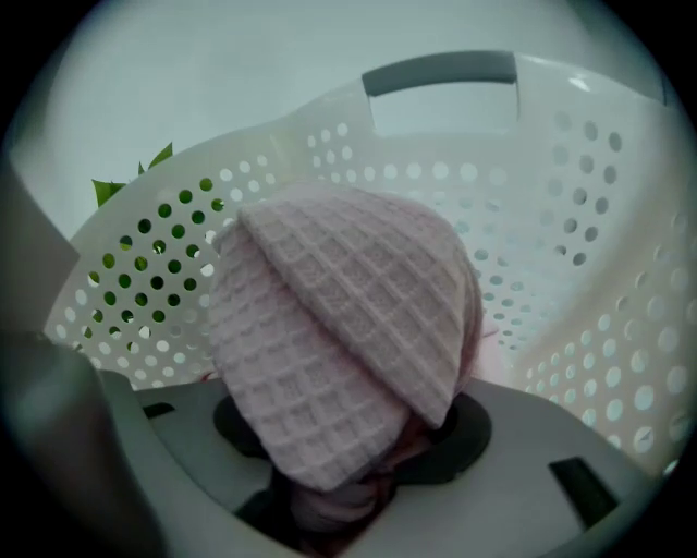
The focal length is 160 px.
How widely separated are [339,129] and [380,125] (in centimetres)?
10.0

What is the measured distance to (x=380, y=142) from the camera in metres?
0.329

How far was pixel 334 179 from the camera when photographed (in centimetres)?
38.7

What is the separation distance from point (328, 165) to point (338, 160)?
2.8 cm

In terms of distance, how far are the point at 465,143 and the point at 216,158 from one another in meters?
0.640

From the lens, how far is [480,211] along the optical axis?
353 millimetres

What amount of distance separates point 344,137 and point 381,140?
90 mm

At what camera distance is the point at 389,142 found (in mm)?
327

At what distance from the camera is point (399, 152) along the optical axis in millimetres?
336

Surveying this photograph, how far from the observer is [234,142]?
0.979 feet

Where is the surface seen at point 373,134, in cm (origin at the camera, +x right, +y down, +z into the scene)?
(5.2, -34.8, 32.1)

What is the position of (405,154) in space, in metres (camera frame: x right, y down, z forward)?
(0.132, -0.305, 0.336)

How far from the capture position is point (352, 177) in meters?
0.380

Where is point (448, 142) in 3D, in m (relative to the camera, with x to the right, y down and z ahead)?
(0.240, -0.339, 0.304)

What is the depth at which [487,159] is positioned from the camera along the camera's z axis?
12.01 inches

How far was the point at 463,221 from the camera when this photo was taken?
1.206ft
